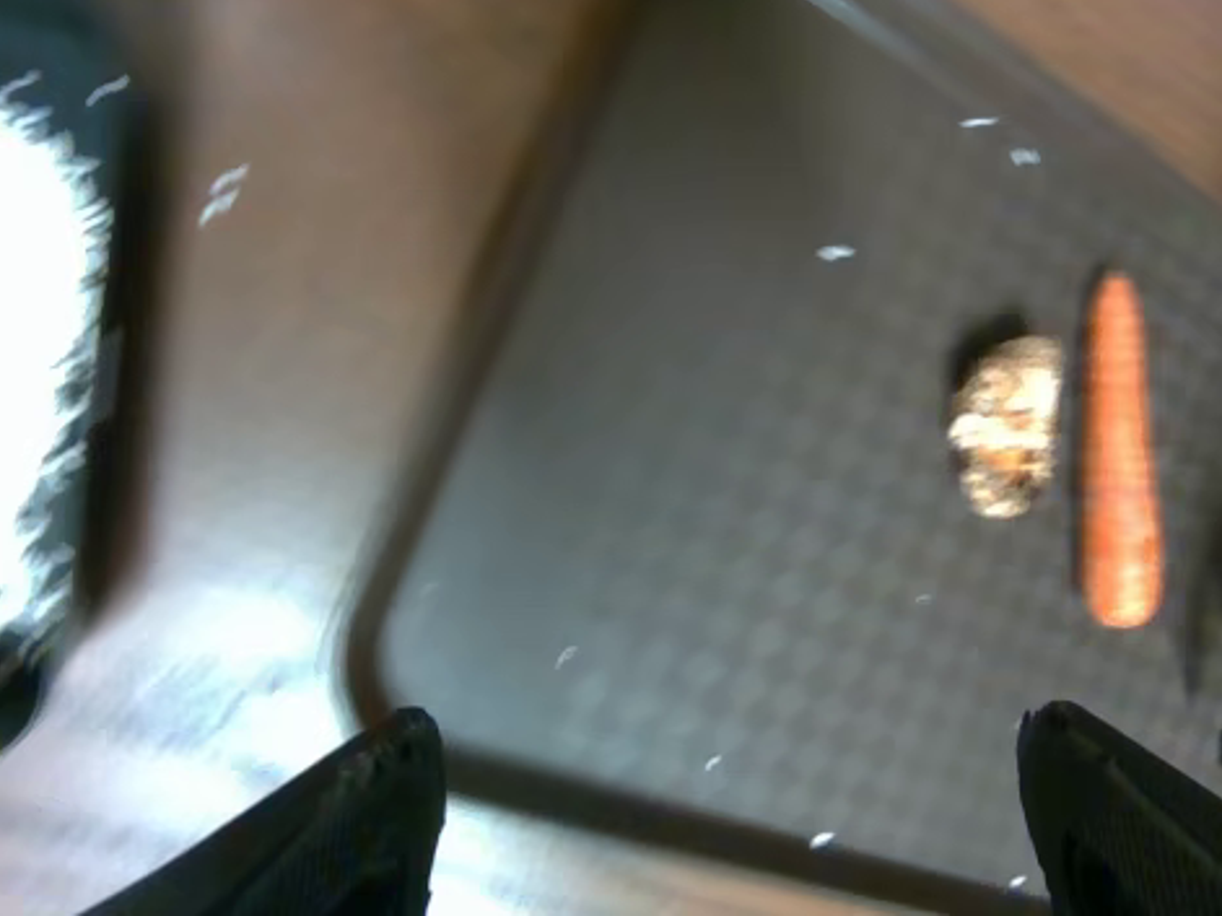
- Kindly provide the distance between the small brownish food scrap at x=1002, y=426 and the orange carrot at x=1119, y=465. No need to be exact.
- ~2 inches
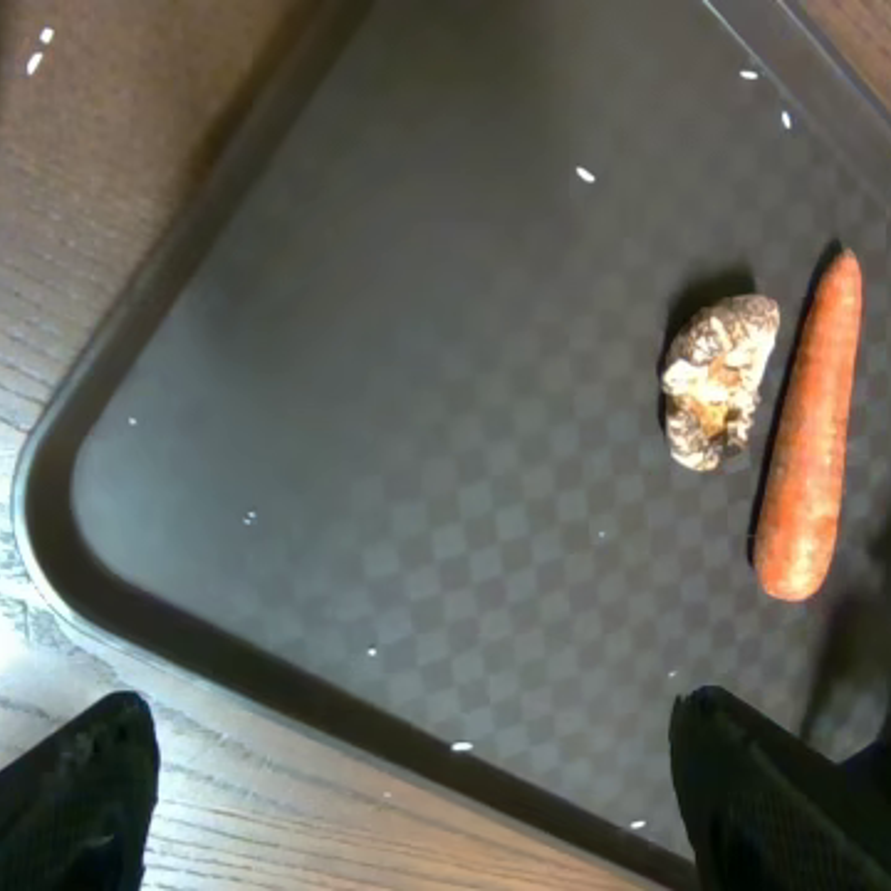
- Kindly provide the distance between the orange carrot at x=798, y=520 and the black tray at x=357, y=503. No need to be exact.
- ~7 inches
